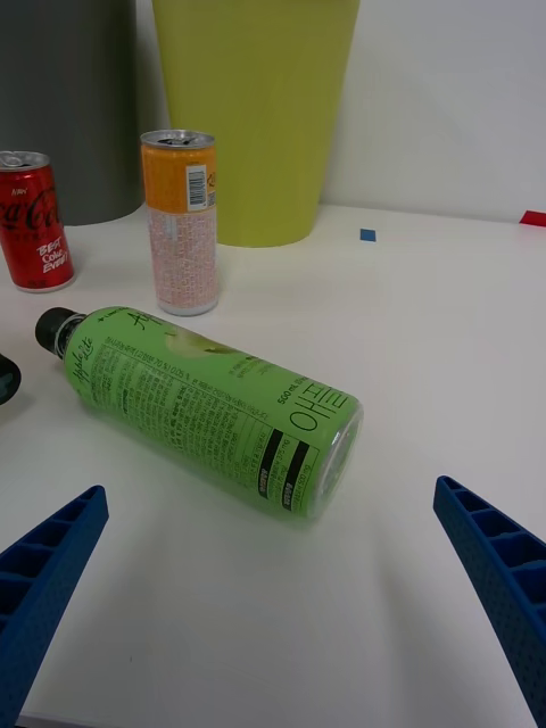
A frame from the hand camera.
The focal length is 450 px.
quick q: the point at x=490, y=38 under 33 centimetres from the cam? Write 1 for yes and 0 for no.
0

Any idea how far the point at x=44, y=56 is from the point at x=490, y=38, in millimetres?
roughly 479 millimetres

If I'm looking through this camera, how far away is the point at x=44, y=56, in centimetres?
40.4 centimetres or so.

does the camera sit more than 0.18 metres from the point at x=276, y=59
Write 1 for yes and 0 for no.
1

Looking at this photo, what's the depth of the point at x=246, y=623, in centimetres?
18.7 centimetres or so.

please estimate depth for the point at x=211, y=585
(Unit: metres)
I'd estimate 0.199 metres.

